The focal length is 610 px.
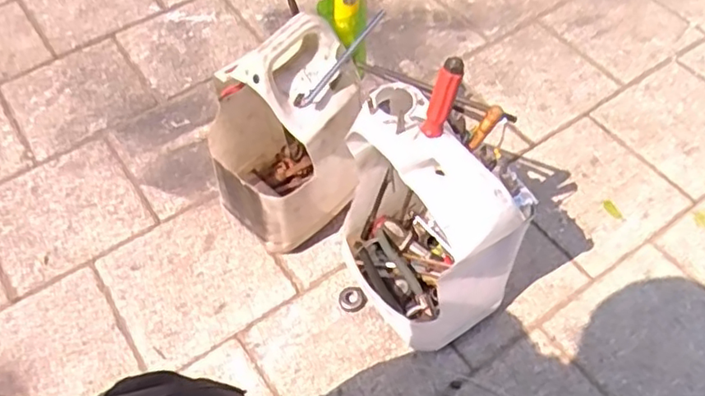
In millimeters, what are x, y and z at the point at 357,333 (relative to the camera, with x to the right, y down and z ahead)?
(7, 201, 907)

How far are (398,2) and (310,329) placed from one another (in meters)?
0.747

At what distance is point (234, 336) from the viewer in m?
0.911

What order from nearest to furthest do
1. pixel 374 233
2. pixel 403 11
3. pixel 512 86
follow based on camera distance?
pixel 374 233 < pixel 512 86 < pixel 403 11

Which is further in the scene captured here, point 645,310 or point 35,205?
point 35,205

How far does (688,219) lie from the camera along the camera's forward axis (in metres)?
0.993

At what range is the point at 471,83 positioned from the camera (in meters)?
1.169

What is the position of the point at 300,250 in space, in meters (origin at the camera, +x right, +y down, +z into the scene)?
(-0.085, 0.085, 0.999)

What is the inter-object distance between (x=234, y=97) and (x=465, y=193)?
0.430 meters

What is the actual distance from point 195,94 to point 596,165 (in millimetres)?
759

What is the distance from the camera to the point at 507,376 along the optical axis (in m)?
0.863

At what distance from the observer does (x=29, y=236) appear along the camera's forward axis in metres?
1.025

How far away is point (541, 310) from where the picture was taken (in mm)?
921

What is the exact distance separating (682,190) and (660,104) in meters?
0.193

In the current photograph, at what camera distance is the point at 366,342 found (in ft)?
2.955

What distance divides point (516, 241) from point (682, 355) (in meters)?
0.327

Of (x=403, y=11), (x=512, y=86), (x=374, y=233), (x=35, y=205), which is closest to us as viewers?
(x=374, y=233)

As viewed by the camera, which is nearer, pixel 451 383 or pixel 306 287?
pixel 451 383

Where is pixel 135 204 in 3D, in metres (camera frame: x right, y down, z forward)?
(-0.375, 0.012, 1.051)

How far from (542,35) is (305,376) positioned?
82.6 cm

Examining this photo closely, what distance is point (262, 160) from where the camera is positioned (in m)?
1.064

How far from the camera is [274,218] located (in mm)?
885

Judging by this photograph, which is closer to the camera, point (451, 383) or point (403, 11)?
point (451, 383)
